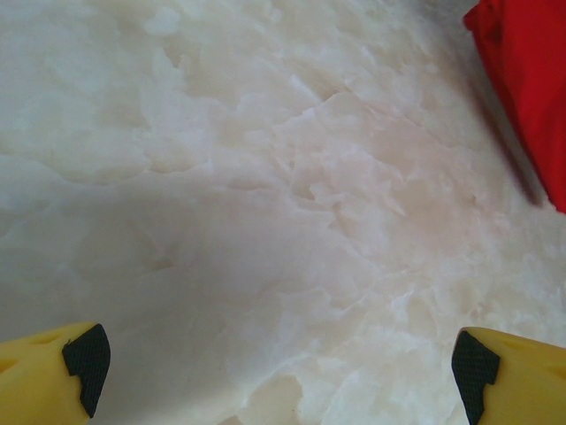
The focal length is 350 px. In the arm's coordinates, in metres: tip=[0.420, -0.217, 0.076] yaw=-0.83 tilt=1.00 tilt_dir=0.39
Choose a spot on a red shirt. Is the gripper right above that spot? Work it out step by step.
Red shirt: at (531, 80)
Going straight down, the gripper lands at: (210, 355)
Gap right in the picture: about 0.216 m
Gap up in the picture: about 0.202 m
Picture right, in the arm's axes = (cos(yaw), sin(yaw)) = (cos(-0.83), sin(-0.83)) = (0.675, -0.738)
Picture up, in the arm's axes = (-sin(yaw), cos(yaw)) = (0.738, 0.675)
Move = gap right * picture right + gap up * picture up = 0.216 * (0.675, -0.738) + 0.202 * (0.738, 0.675) = (0.295, -0.023) m
Goal = tip + move = (0.420, -0.217) + (0.295, -0.023) = (0.715, -0.240) m
Distance to move = sqrt(0.295^2 + (-0.023)^2) = 0.296 m
Lined up (within 0.02 m)? 0.296 >= 0.02, so no
